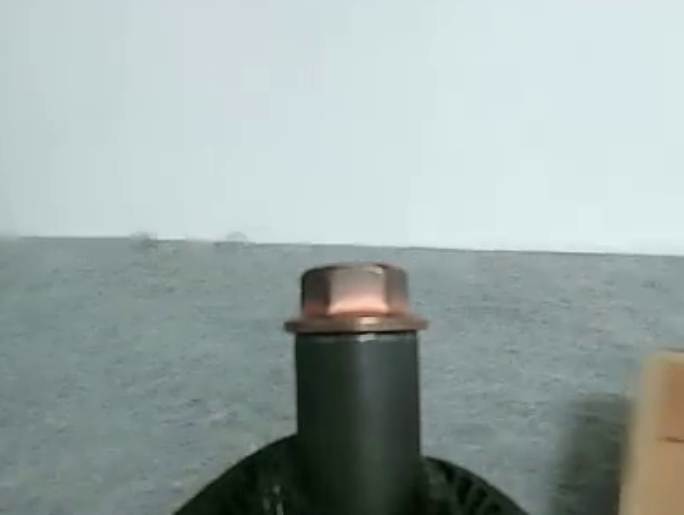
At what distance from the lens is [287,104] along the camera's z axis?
1.457ft

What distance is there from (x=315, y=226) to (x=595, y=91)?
17.5cm

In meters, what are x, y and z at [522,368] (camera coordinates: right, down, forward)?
(0.081, 0.050, 0.345)

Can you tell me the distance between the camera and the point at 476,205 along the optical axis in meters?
0.446

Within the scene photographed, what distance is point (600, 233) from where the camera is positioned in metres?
0.439

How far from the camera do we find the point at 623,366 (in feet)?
1.115

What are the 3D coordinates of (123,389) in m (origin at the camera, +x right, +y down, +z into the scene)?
(-0.098, 0.059, 0.359)

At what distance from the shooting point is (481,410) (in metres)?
0.322

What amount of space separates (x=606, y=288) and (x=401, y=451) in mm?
318

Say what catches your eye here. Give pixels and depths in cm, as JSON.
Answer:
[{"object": "sleeved bolt", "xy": [355, 423], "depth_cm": 11.0}]

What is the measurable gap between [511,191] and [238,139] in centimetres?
15.7

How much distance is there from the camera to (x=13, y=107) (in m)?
0.481

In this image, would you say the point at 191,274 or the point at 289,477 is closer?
the point at 289,477

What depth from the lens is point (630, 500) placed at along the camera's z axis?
0.216 metres

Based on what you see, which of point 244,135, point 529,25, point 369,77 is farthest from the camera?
point 244,135

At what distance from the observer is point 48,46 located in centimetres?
46.0

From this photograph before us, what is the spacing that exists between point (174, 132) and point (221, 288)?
0.319ft
